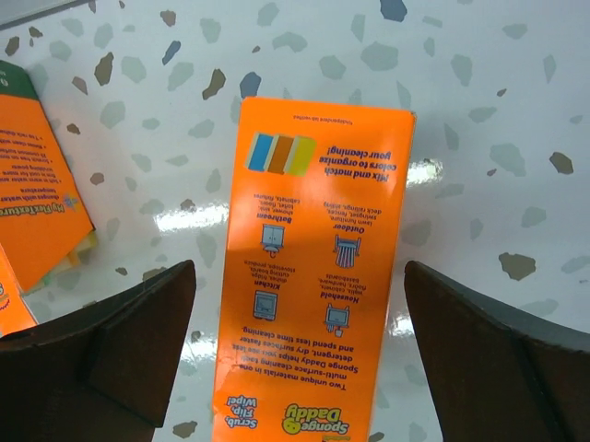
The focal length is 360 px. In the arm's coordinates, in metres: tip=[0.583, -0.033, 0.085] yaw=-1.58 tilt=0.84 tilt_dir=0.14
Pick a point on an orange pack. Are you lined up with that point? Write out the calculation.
Orange pack: at (320, 170)
Going straight down, the gripper lands at: (298, 270)
Error right in the image ≈ 0.012 m
Error up in the image ≈ 0.038 m
Image right, in the arm's axes = (cos(yaw), sin(yaw)) = (cos(-1.58), sin(-1.58)) = (-0.009, -1.000)
Image up, in the arm's axes = (-sin(yaw), cos(yaw)) = (1.000, -0.009)
Move = error right × image right + error up × image up = 0.012 × (-0.009, -1.000) + 0.038 × (1.000, -0.009) = (0.038, -0.012) m
Target = tip + move = (0.583, -0.033) + (0.038, -0.012) = (0.621, -0.045) m
Distance to move = √(0.038² + (-0.012)²) = 0.040 m
Lined up (within 0.02 m)? 0.040 ≥ 0.02, so no
